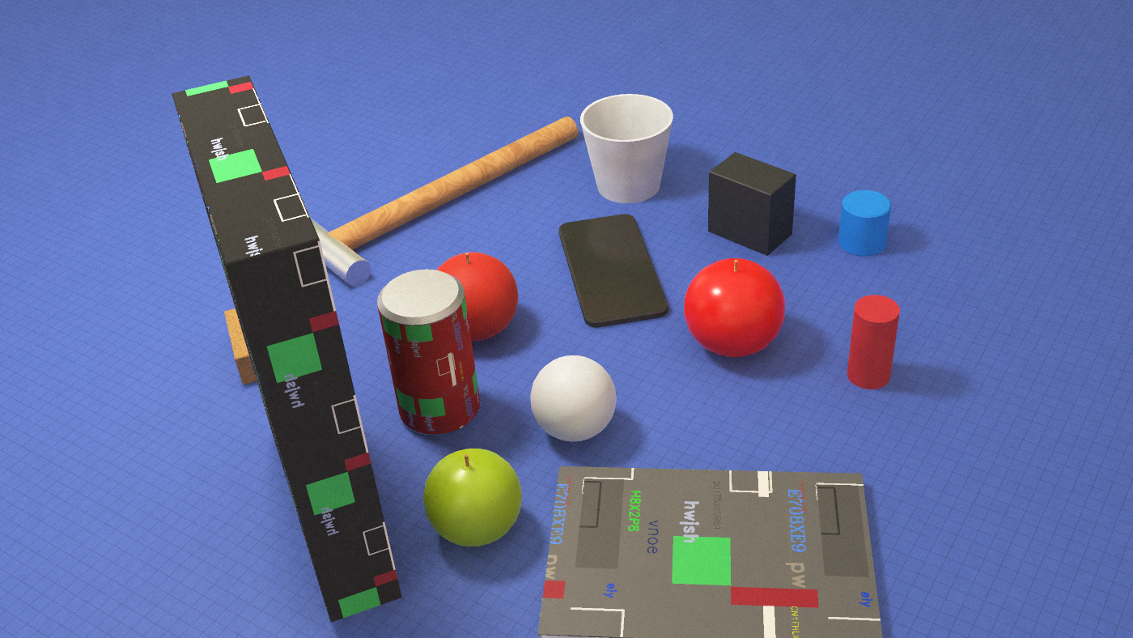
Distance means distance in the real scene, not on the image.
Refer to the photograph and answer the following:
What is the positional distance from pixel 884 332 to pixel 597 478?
0.823ft

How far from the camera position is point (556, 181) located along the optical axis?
1261 mm

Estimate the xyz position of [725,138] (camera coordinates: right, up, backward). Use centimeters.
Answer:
(16.8, 19.1, -130.6)

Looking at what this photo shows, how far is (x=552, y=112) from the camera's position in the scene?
4.492 ft

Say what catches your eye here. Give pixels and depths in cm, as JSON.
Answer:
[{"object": "can", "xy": [430, 350], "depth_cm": 92.7}, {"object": "cup", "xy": [627, 159], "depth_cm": 118.0}]

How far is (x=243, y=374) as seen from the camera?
1042 millimetres

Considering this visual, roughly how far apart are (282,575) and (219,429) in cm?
17.2

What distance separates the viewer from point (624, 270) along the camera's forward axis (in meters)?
1.13

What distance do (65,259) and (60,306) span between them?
0.250ft

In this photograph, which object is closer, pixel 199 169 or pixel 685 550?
pixel 199 169

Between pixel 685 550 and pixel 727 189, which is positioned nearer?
pixel 685 550

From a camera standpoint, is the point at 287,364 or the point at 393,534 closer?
the point at 287,364

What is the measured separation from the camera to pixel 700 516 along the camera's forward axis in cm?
89.2

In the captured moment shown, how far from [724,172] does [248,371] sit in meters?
0.46

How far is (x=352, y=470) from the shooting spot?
0.78m

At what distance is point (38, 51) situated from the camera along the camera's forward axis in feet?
5.12

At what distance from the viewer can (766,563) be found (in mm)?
856

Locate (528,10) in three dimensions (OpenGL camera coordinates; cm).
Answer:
(-4.8, 38.9, -156.7)
